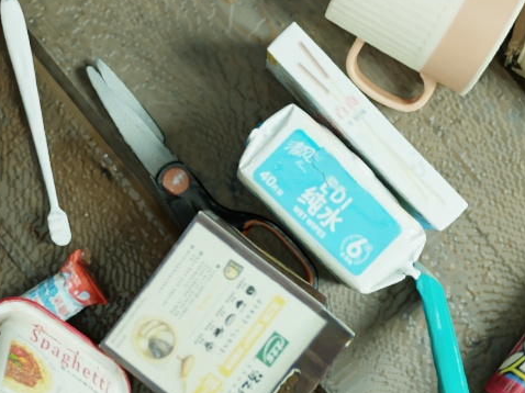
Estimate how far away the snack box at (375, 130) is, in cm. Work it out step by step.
Opposite edges: (274, 38), (451, 223)
Actual size ~ 16.6 cm
Size in pixels = sqrt((451 - 274)**2 + (223 - 38)**2) = 256 px
Focal length ~ 1010 px
Distance from the camera = focal length * actual size / size in pixels = 1010 * 16.6 / 256 = 65.5 cm
